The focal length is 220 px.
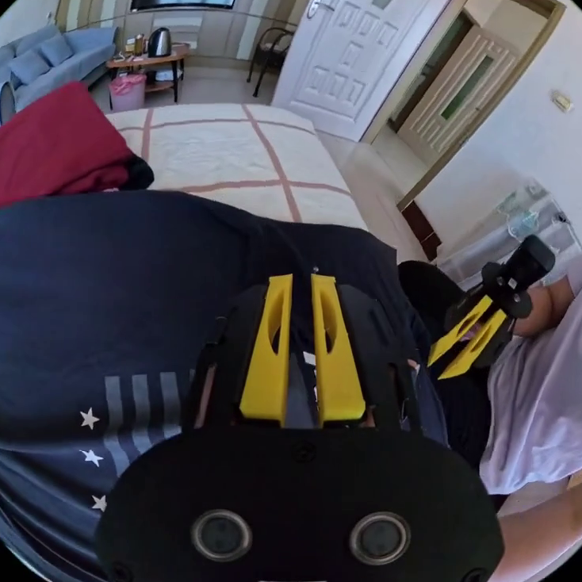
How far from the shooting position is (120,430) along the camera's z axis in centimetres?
12.5

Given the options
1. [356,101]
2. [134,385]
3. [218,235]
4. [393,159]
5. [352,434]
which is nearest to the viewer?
[352,434]

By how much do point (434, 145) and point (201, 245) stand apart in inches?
121.78

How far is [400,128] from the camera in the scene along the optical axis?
232.1 cm

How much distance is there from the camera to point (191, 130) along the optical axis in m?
0.286

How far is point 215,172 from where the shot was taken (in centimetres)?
26.3

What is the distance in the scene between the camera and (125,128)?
0.833ft

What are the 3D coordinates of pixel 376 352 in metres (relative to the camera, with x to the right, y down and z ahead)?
(0.032, 0.023, 0.078)

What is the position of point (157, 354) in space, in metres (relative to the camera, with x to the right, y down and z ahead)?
(-0.109, 0.053, 0.159)

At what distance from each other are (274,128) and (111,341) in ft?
1.357

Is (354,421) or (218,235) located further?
(218,235)

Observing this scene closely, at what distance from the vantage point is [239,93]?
1.545 metres

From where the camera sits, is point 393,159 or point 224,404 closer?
point 224,404

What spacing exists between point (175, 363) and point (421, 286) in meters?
0.442

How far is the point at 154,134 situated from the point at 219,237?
25.3 cm

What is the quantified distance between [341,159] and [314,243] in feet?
5.186

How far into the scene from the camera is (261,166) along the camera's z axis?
288mm

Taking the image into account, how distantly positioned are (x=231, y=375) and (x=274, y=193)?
257 mm

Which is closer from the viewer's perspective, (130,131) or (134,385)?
(134,385)

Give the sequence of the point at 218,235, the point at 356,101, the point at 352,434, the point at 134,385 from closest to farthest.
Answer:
1. the point at 352,434
2. the point at 134,385
3. the point at 218,235
4. the point at 356,101

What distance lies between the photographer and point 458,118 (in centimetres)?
159.7

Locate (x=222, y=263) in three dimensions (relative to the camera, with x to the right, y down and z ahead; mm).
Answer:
(-66, -26, 205)

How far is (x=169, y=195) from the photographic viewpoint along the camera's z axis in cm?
20.3
